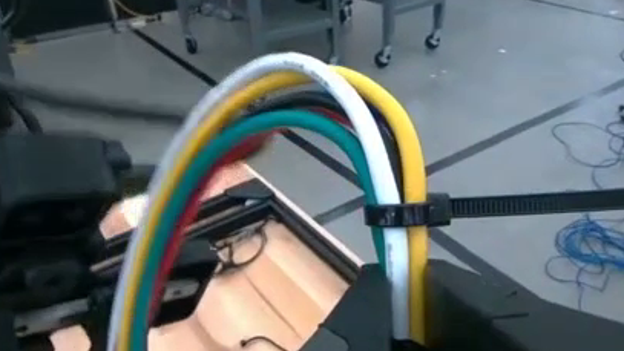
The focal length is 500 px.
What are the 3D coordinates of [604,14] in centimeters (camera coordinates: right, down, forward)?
(265.4, -146.1, 434.5)

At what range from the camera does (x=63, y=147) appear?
225mm

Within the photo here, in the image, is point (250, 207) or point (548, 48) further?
point (548, 48)

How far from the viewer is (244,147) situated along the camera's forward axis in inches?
5.35

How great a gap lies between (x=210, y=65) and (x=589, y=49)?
2856mm

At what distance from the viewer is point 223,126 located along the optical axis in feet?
0.439

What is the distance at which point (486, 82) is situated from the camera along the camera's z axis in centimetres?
327.6

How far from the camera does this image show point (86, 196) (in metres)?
0.224

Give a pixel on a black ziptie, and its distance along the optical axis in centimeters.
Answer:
[405,210], 9.6 centimeters

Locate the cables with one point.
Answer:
(281, 121)

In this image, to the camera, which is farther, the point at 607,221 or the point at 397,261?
the point at 607,221

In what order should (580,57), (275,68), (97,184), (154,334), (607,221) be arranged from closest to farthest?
(275,68)
(97,184)
(154,334)
(607,221)
(580,57)

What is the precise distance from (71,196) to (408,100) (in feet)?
9.934

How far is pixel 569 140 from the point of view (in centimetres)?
257.4

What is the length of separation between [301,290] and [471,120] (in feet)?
7.977

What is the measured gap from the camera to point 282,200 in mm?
781

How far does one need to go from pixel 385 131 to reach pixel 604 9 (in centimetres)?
535.3

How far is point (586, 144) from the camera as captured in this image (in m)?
2.532

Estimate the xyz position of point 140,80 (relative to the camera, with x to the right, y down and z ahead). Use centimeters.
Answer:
(-117.6, -65.2, 352.9)
